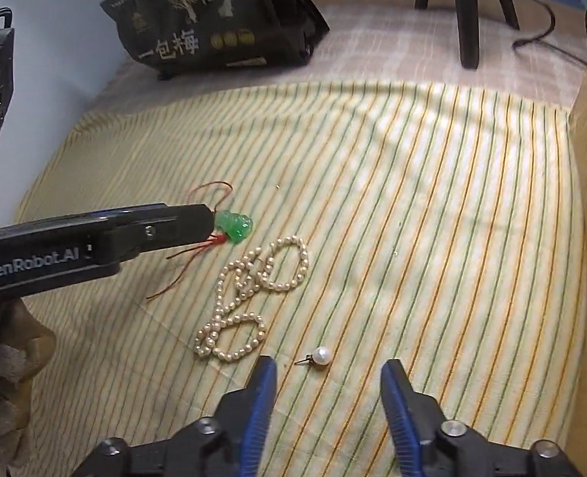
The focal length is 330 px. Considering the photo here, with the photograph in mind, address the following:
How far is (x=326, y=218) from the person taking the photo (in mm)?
184

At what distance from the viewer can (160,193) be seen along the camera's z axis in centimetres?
25.3

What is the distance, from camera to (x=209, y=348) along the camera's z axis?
0.170m

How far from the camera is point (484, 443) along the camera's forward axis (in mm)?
56

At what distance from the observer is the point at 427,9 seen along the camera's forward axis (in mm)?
269

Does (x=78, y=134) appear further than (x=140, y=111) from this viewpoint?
Yes

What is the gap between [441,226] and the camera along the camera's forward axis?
0.159 meters

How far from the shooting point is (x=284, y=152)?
219 mm

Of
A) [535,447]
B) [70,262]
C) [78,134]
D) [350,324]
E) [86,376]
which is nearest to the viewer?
[535,447]

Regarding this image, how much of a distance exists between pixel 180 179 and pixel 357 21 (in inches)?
9.52

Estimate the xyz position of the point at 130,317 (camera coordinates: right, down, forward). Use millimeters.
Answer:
(-118, 53, 207)

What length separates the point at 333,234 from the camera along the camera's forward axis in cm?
17.8

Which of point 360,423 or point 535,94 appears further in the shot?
point 535,94

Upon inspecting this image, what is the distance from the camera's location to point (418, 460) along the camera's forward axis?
59mm

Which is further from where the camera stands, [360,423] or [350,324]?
[350,324]

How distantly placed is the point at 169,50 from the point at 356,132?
0.843 ft

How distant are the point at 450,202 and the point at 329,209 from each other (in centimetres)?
6.9

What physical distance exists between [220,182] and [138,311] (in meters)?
0.107

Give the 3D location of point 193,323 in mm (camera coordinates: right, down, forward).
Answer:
(-61, 50, 185)

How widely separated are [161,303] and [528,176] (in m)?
0.241

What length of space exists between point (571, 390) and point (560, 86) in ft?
0.745

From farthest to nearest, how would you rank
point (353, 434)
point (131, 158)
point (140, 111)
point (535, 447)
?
point (140, 111)
point (131, 158)
point (353, 434)
point (535, 447)

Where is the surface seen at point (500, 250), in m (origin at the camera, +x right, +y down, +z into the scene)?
(0.103, 0.004, 0.141)
